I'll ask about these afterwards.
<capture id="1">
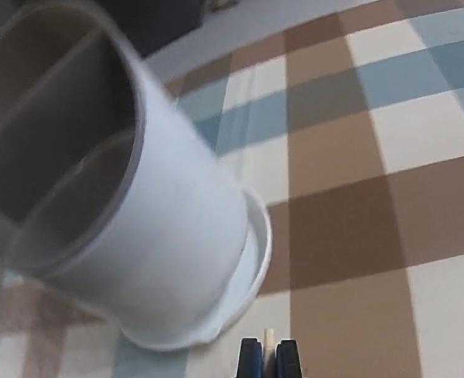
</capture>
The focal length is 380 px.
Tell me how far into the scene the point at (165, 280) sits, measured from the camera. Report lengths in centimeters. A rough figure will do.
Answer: 16 cm
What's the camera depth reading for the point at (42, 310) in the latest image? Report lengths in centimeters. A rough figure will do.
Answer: 31 cm
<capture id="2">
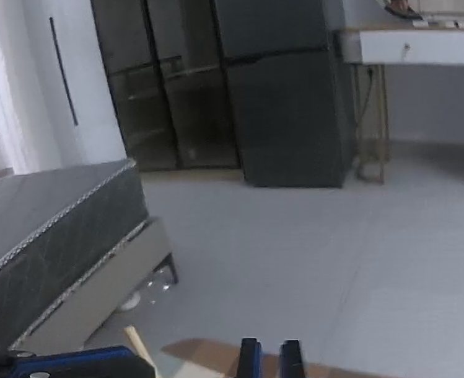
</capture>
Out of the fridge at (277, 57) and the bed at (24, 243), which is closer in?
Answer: The bed
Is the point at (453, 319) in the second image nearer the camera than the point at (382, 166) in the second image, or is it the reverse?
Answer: The point at (453, 319) in the second image
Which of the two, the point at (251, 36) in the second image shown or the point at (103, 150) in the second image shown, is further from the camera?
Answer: The point at (103, 150) in the second image shown
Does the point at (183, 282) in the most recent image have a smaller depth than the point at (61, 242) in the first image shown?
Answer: No
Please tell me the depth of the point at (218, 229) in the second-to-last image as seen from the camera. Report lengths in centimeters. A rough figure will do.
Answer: 18 cm
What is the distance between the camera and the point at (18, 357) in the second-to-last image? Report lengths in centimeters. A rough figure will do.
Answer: 29 cm
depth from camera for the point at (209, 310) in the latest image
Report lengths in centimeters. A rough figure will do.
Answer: 111 cm
